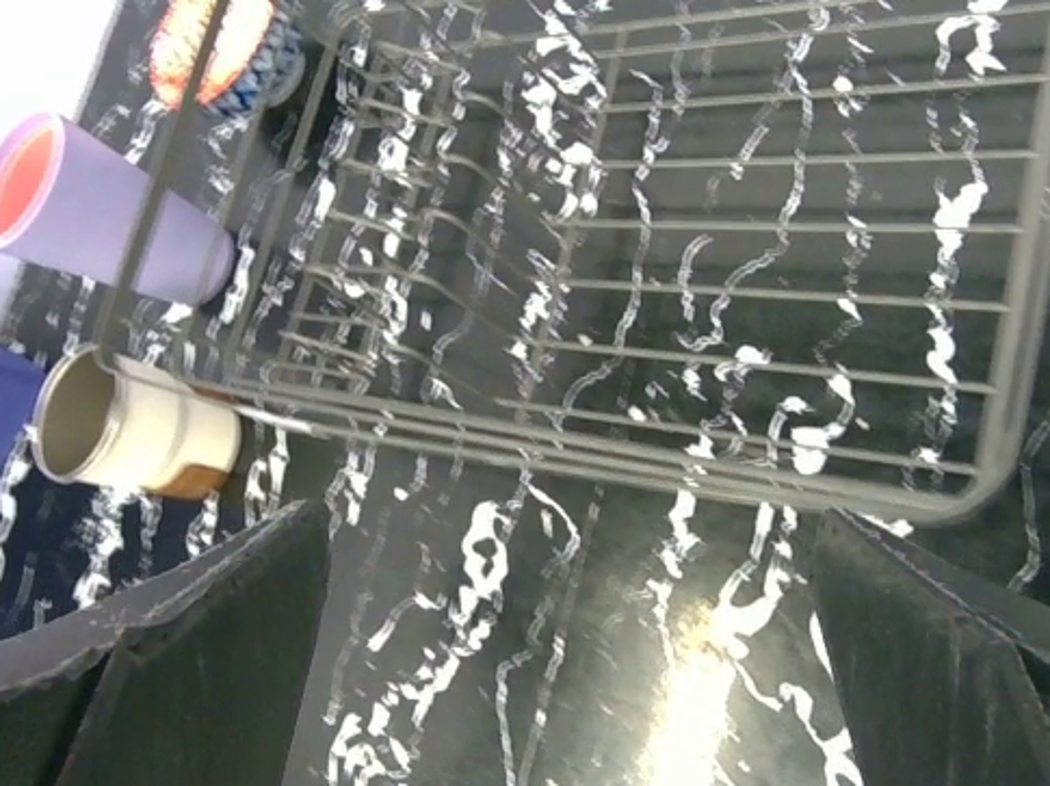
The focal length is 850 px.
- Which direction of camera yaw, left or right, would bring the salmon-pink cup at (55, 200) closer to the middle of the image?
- Left
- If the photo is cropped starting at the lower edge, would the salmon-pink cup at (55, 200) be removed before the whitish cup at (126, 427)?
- No
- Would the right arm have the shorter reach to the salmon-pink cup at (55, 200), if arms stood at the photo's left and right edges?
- No
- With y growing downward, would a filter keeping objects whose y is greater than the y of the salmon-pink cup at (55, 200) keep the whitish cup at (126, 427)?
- Yes
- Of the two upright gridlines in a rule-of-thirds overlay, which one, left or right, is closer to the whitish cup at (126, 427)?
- Left
